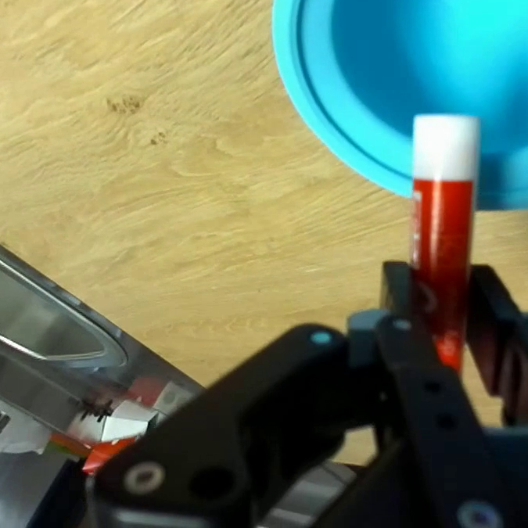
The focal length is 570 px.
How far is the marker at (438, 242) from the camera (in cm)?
15.5
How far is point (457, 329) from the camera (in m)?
0.156
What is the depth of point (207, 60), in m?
0.266
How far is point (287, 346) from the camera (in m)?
0.117
